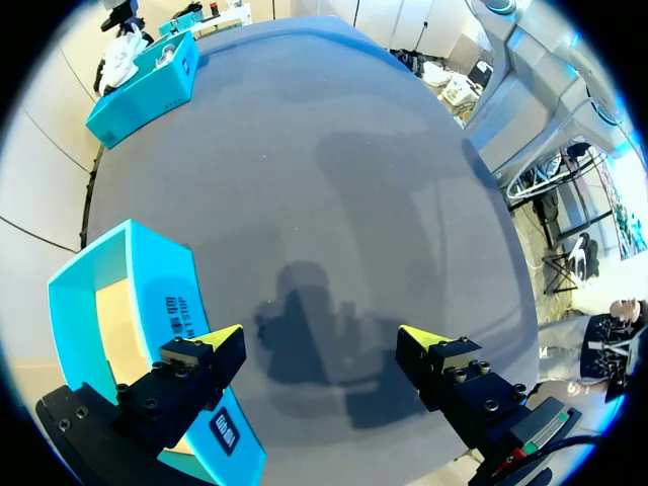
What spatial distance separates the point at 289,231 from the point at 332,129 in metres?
0.22

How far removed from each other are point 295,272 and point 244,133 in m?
0.28

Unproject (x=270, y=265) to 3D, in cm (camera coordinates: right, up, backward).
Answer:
(-7.2, -2.5, -29.5)

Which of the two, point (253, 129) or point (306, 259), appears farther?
point (253, 129)

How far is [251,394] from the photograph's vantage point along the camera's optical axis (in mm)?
247

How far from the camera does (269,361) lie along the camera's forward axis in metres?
0.26

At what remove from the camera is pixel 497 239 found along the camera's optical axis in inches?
13.11

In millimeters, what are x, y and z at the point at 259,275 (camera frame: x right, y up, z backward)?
(-87, -39, -290)

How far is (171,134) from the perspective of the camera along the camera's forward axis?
0.34 m

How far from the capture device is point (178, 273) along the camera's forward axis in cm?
23.3

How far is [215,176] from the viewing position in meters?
0.32

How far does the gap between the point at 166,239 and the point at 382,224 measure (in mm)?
311

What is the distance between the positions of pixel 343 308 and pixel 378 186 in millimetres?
201

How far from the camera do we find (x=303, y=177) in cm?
33.0

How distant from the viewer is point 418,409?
0.829 feet

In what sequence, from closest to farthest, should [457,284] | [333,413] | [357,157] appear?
1. [333,413]
2. [457,284]
3. [357,157]

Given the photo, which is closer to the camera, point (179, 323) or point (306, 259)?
point (179, 323)

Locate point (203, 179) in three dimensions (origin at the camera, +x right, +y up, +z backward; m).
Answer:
(-0.208, 0.120, -0.320)

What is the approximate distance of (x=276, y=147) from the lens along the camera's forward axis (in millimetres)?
342

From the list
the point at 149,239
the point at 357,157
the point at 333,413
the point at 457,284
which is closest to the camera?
the point at 149,239

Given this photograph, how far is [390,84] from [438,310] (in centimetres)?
54.2

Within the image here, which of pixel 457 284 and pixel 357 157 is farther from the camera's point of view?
pixel 357 157

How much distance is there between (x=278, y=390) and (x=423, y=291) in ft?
0.86
